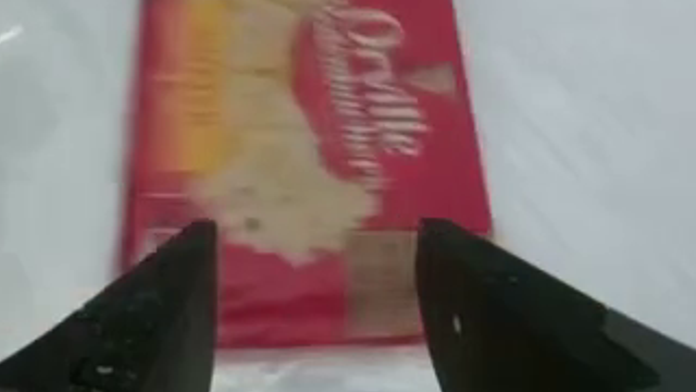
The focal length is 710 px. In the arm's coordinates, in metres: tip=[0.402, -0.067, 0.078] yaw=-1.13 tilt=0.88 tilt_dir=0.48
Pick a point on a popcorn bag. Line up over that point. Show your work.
Popcorn bag: pixel (303, 129)
Spot straight below the gripper: (302, 352)
Gap right in the picture ≈ 0.003 m
Gap up in the picture ≈ 0.062 m
Picture right, in the arm's axes = (cos(yaw), sin(yaw)) = (cos(-1.13), sin(-1.13)) = (0.427, -0.904)
Picture up, in the arm's axes = (-sin(yaw), cos(yaw)) = (0.904, 0.427)
Move = gap right × picture right + gap up × picture up = 0.003 × (0.427, -0.904) + 0.062 × (0.904, 0.427) = (0.057, 0.024) m
Target = tip + move = (0.402, -0.067) + (0.057, 0.024) = (0.459, -0.043) m
Distance to move = √(0.057² + 0.024²) = 0.062 m
Already lined up (within 0.02 m)? 0.062 ≥ 0.02, so no
